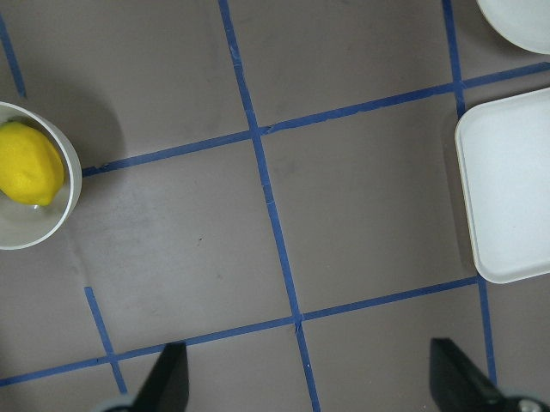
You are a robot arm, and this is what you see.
the point at 382,149 z distance from camera (cm):
46
3D dist the point at 382,149 to the point at 166,267 (cm):
30
the point at 89,257 z-depth (cm):
49
the point at 152,56 depth value (cm):
44
sensor-to-point at 276,45 distance (cm):
44
